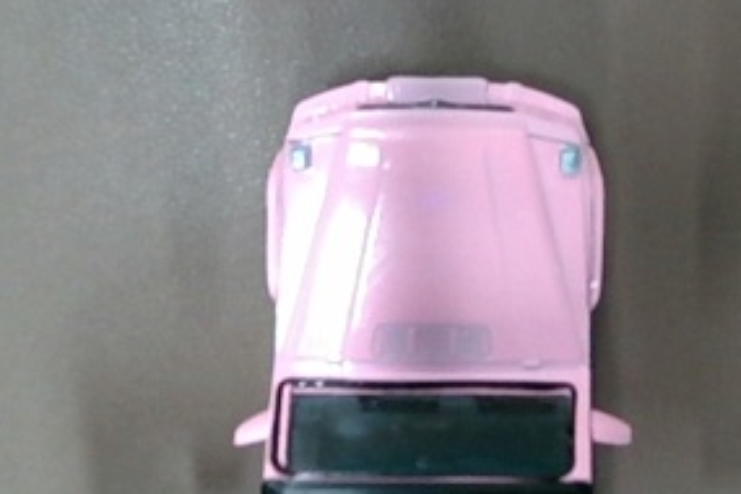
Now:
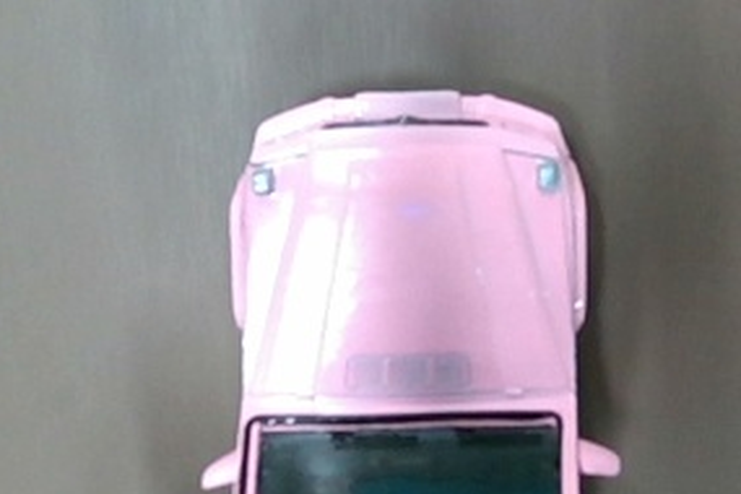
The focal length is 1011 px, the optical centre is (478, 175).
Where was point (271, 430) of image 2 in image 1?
moved
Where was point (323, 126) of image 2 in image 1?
moved
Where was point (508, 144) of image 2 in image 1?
moved
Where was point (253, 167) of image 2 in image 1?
moved
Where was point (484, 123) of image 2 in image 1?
moved
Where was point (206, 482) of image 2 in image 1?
moved
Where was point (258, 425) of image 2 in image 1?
moved
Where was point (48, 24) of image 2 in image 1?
out of view
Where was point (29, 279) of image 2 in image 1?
out of view
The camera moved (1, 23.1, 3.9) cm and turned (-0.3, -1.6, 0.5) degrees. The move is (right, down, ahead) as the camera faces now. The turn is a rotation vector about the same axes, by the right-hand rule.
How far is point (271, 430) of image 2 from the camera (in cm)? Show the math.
Match in image 1: it moved, so can't triangulate
Estimated depth ~ 13.3 cm
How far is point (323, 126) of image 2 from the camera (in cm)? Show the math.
Match in image 1: it moved, so can't triangulate
Estimated depth ~ 14.3 cm
